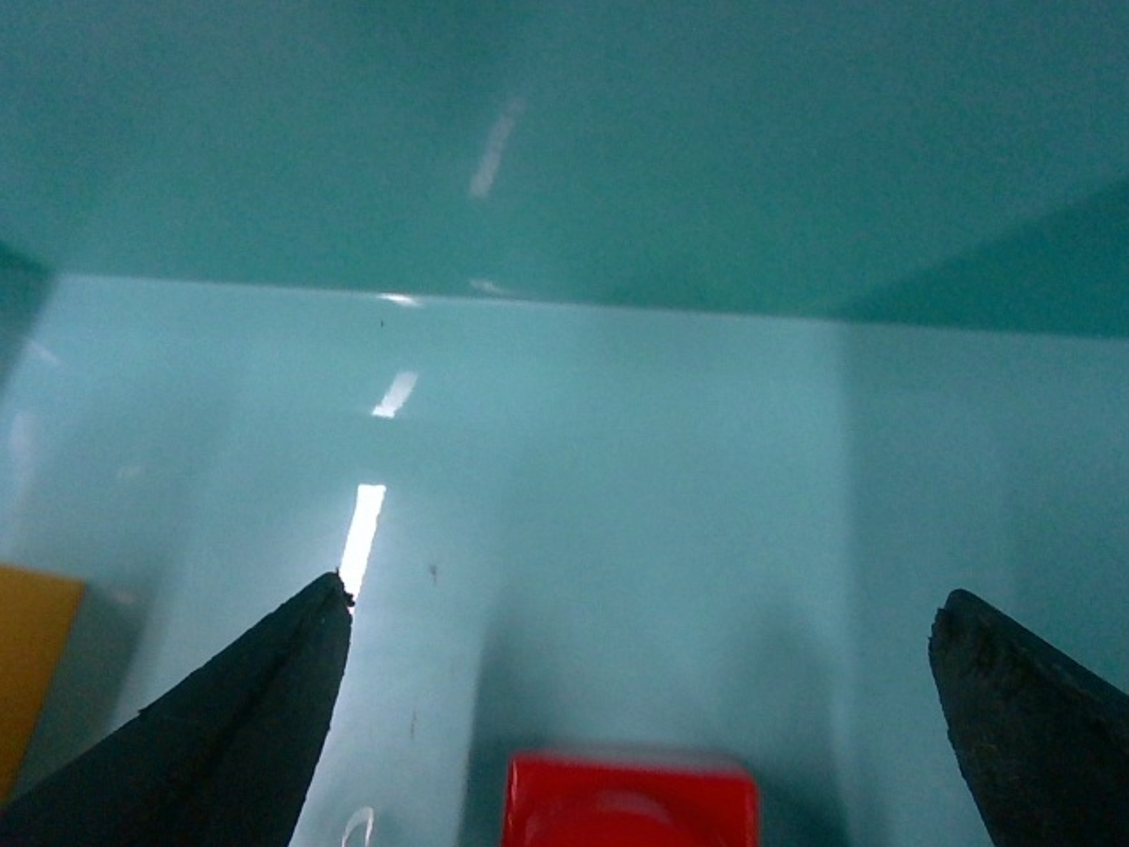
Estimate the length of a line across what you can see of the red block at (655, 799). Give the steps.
True size ≈ 3.3 cm
Edges: (507, 799), (755, 799)
Size in pixels = 755 - 507 = 248 px
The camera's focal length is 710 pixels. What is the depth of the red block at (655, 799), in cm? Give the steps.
Depth = focal length * true size / size in pixels = 710 * 3.3 / 248 = 9.4 cm
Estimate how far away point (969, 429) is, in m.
0.13
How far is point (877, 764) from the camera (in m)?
0.11
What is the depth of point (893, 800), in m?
0.11
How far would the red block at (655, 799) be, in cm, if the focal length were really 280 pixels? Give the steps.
Depth = focal length * true size / size in pixels = 280 * 3.3 / 248 = 3.7 cm
